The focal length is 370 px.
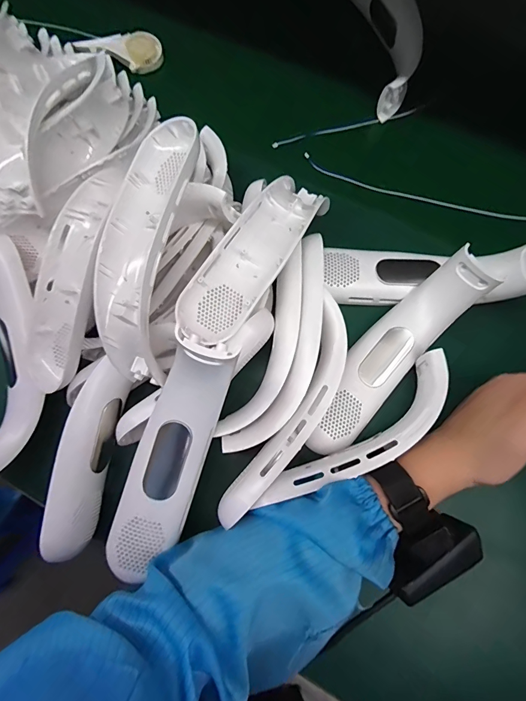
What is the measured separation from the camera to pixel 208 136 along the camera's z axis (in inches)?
13.73

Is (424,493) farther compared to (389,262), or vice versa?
(389,262)

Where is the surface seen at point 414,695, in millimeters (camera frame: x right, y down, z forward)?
(128, 292, 311)

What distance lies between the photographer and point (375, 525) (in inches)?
9.63

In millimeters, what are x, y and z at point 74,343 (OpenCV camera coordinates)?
(-143, -6, 279)

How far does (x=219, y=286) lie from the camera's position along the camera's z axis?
0.29 metres

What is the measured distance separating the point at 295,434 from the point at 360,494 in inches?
2.39

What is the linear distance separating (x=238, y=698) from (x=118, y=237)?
31.5cm

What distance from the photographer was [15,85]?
302mm

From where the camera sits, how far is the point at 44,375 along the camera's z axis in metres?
0.30

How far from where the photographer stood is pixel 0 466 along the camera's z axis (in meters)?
0.29

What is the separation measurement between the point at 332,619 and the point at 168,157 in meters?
0.35

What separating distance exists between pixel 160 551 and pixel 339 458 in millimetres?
147

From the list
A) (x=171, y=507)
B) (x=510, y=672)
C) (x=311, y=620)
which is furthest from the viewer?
(x=510, y=672)

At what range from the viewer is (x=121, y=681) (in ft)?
0.60

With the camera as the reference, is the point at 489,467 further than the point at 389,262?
No

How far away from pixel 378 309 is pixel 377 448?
130 millimetres

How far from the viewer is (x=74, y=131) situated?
12.28 inches

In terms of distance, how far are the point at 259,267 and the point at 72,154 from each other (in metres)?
0.20

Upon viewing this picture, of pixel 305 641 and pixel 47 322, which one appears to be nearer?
pixel 305 641

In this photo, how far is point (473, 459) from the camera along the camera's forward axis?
0.25m

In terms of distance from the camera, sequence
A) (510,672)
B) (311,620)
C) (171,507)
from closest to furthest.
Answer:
(311,620) < (171,507) < (510,672)

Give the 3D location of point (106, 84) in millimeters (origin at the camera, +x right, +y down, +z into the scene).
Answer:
(-136, -230, 318)
